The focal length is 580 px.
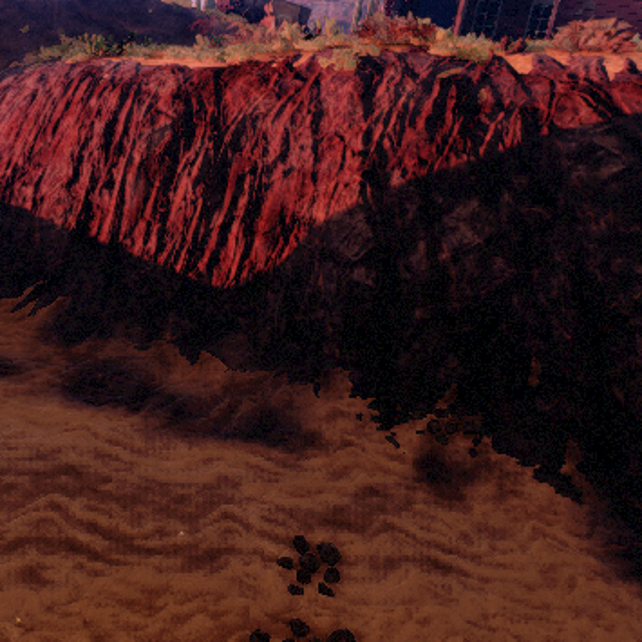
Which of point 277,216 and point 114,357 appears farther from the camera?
point 277,216

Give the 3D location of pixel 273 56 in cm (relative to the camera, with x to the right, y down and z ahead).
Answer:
(-94, -491, 1092)

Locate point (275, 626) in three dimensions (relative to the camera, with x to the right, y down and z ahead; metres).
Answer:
(-0.30, 1.94, 3.59)

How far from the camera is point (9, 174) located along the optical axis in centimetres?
1039

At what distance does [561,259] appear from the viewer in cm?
779

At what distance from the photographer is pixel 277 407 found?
684 centimetres

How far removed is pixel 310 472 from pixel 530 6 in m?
23.9

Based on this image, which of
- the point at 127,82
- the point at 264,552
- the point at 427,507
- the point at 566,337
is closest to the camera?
the point at 264,552

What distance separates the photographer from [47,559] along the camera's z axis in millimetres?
3703

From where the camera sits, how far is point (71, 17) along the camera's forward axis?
54.2 feet

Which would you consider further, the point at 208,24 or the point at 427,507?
the point at 208,24

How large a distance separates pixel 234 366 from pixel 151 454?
236cm

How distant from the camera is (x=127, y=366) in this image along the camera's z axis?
736cm

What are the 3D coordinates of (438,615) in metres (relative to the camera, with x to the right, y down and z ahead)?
(0.78, 2.03, 4.03)

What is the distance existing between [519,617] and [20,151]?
1097cm

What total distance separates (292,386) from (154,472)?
2.51 meters

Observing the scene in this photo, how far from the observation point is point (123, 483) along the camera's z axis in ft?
15.7

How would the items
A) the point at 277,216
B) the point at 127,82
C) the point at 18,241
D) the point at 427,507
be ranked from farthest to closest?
the point at 127,82, the point at 18,241, the point at 277,216, the point at 427,507

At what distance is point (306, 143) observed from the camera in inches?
357

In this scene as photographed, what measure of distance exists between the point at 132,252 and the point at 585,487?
7086 mm

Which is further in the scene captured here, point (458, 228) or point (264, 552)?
point (458, 228)

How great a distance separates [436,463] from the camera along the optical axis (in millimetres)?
6140

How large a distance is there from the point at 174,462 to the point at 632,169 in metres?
7.00
